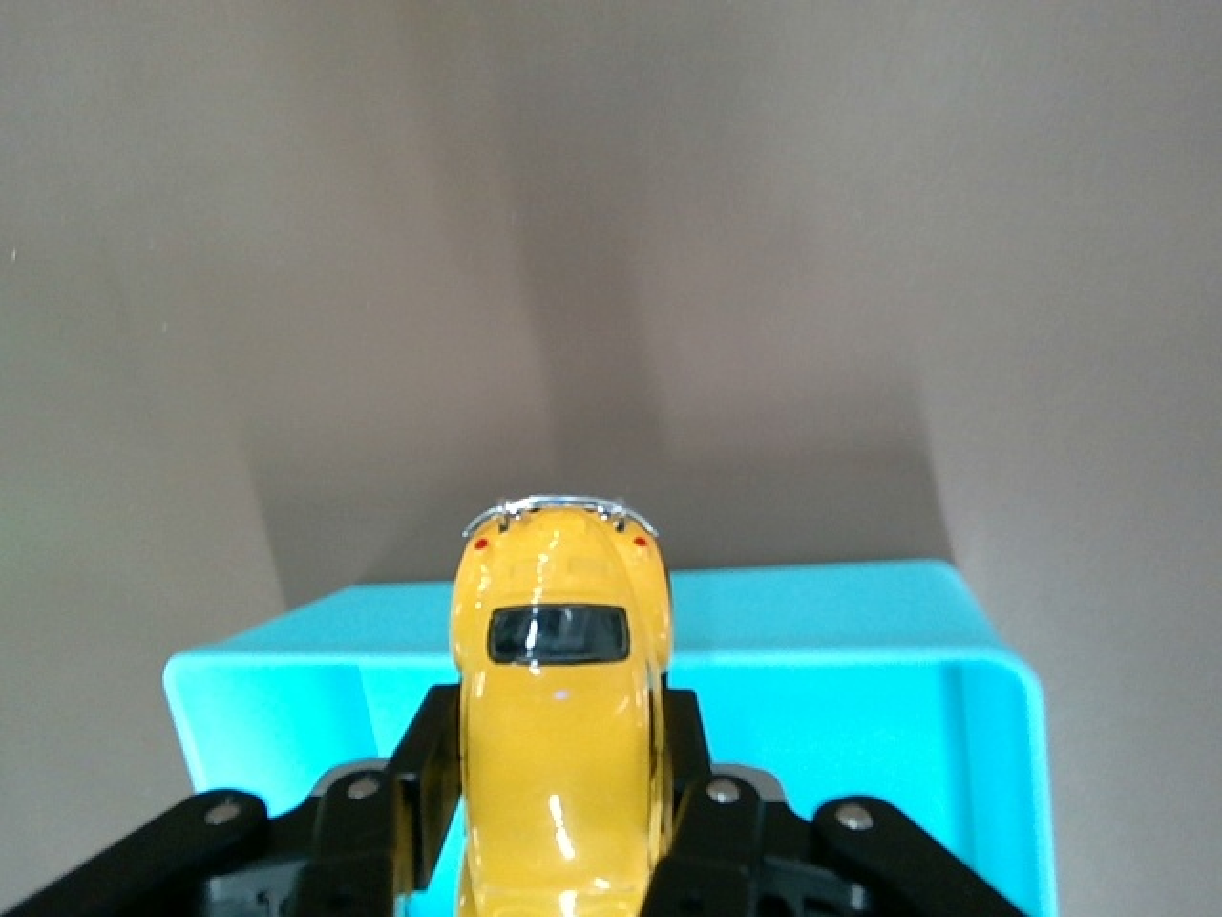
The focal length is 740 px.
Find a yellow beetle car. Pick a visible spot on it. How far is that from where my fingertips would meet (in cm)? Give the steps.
Where the fingertips would meet: pixel (566, 730), depth: about 16.4 cm
Yellow beetle car: pixel (562, 587), depth: about 14.6 cm
Ahead = object depth - fingertip depth = 14.6 - 16.4 = -1.8 cm
Right of the fingertips: about 0.0 cm
Down from the fingertips: about -3.5 cm
Straight-line distance = sqrt(ahead^2 + right^2 + down^2) = sqrt((-1.8)^2 + 0.0^2 + (-3.5)^2) = 3.9 cm
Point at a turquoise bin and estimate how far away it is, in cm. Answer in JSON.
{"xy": [846, 679], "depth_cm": 31.8}
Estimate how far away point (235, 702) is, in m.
0.33
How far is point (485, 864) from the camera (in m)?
0.14
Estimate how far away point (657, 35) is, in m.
0.28
